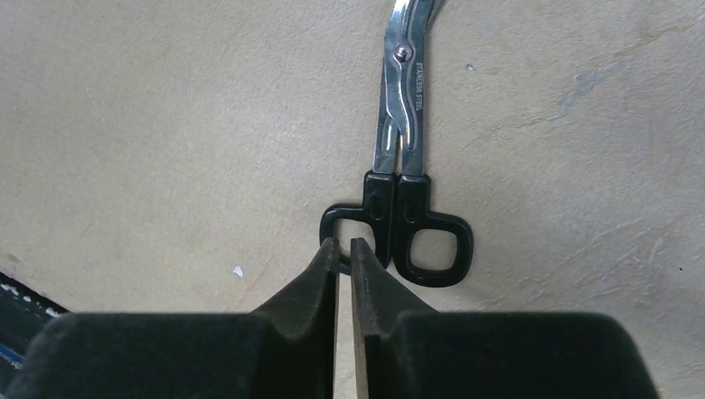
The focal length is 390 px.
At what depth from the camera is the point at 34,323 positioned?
0.25 meters

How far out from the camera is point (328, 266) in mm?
110

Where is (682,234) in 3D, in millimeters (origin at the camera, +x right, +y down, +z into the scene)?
(113, 12, 133)

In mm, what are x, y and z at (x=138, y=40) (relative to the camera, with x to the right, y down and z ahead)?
(-90, -67, 163)

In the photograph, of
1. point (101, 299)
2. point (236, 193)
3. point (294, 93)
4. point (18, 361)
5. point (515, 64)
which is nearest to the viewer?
point (515, 64)

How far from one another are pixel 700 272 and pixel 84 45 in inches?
10.25

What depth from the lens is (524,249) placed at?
149mm

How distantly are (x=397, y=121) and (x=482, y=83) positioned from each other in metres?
0.03

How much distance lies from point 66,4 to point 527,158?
0.20m

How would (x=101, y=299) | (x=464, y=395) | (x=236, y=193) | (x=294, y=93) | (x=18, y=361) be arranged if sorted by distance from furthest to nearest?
(x=18, y=361)
(x=101, y=299)
(x=236, y=193)
(x=294, y=93)
(x=464, y=395)

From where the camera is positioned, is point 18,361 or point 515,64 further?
point 18,361

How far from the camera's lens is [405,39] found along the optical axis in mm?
133

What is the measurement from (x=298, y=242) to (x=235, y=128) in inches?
2.22

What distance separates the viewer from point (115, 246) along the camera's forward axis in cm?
21.1

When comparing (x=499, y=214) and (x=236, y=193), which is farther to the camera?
(x=236, y=193)

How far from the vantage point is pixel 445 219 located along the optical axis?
0.498ft

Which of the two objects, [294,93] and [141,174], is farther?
[141,174]

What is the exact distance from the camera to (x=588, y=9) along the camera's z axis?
118mm

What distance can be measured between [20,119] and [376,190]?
0.19 m

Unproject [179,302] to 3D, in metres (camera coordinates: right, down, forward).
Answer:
(-0.096, 0.057, 0.213)

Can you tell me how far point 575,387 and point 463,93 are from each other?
0.392ft

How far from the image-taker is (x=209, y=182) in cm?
17.9

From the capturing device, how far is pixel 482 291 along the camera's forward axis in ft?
0.53
